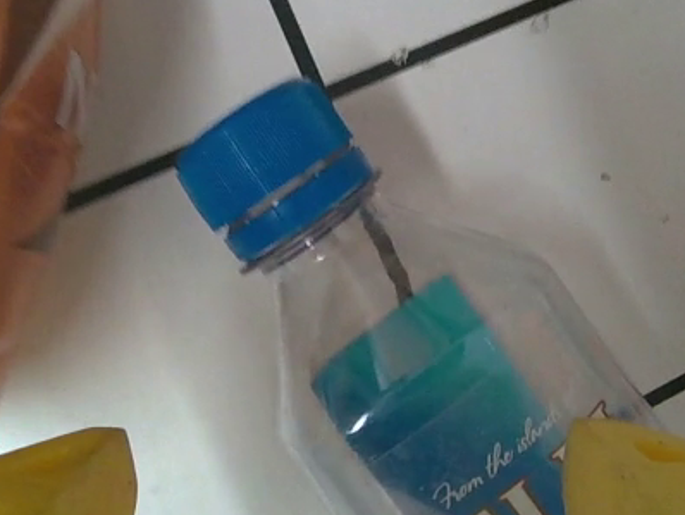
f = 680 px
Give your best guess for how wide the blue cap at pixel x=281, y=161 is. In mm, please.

Around 28 mm across.

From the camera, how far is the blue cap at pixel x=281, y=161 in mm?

It's about 109 mm away.

